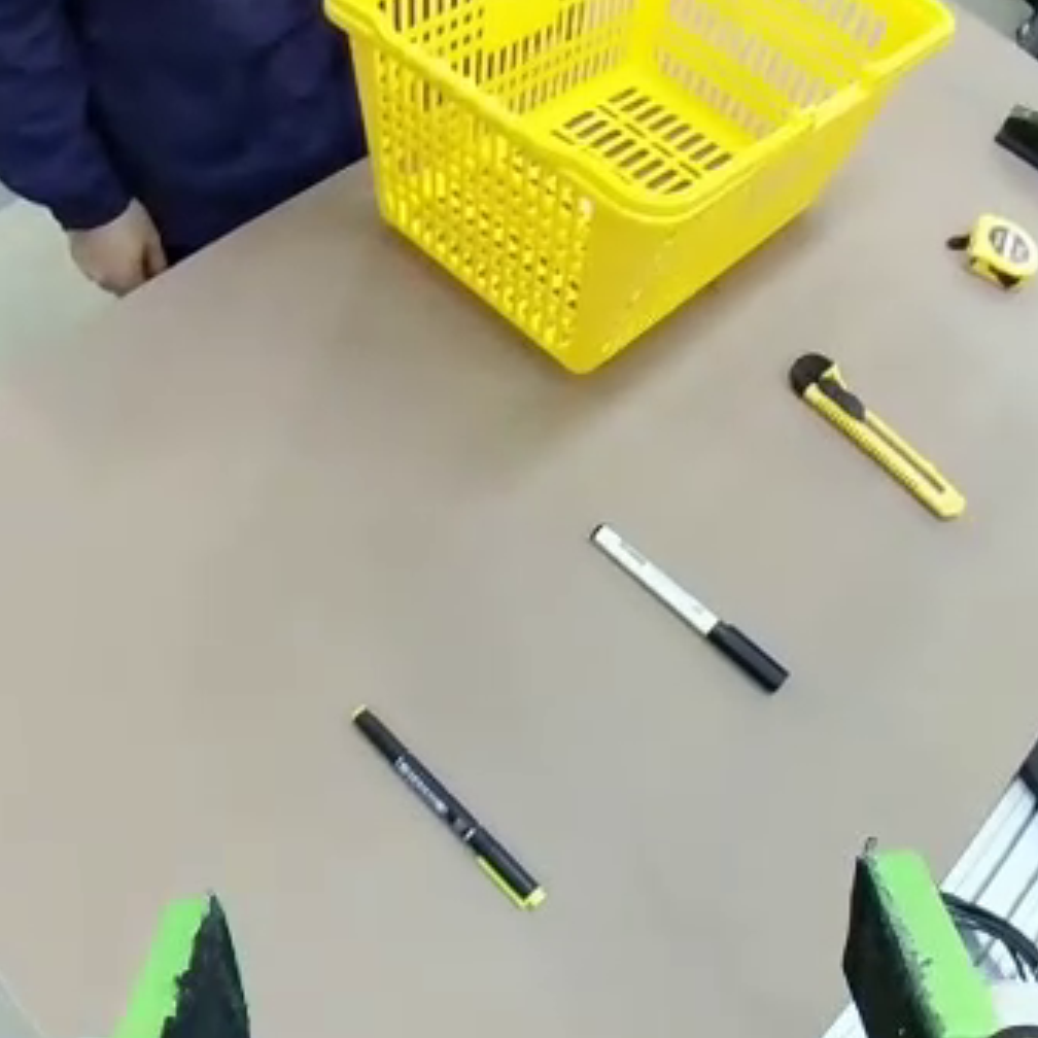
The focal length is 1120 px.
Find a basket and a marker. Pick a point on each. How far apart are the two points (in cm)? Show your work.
Basket: at (628, 69), depth ≈ 82.9 cm
Marker: at (702, 622), depth ≈ 61.4 cm
Gap in the image plane ≈ 42.5 cm
Depth gap = 82.9 - 61.4 = 21.5 cm
Total distance = √(gap in the image plane² + depth gap²) = √(42.5² + 21.5²) = 47.6 cm
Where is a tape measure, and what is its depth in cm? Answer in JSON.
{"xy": [1005, 254], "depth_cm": 78.8}
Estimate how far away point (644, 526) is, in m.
0.647
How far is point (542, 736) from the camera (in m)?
0.578
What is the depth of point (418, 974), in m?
0.512
